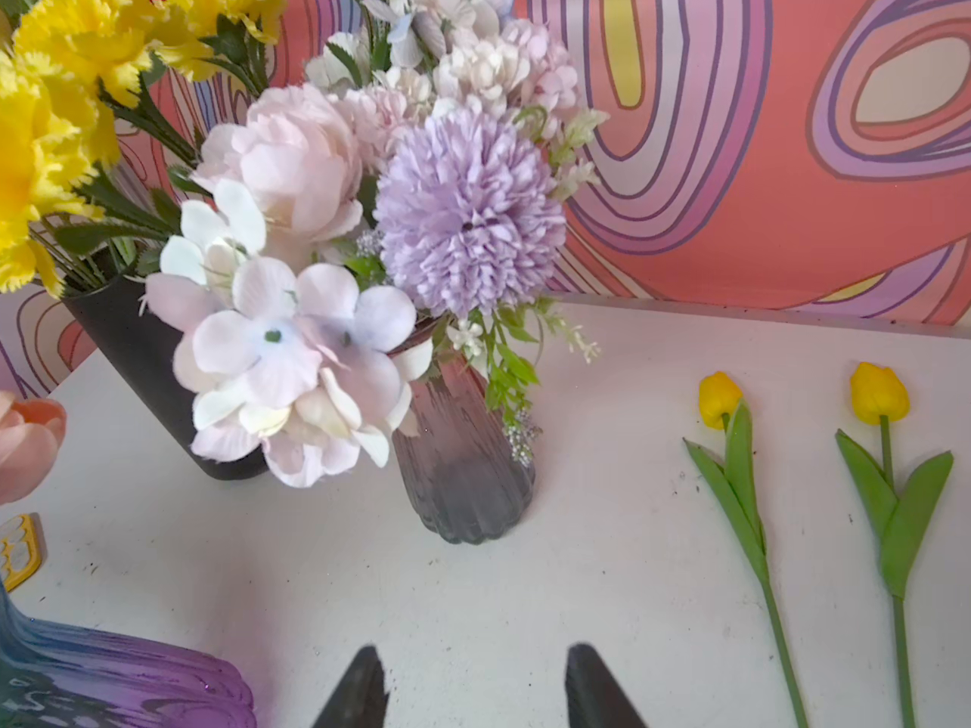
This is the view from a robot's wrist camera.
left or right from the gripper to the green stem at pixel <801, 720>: right
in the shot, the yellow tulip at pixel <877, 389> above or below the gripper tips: above
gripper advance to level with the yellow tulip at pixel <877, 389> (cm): 29
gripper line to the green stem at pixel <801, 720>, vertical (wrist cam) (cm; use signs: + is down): +20
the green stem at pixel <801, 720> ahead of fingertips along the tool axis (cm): 12
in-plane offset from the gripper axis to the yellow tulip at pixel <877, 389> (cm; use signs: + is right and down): [+31, +9]
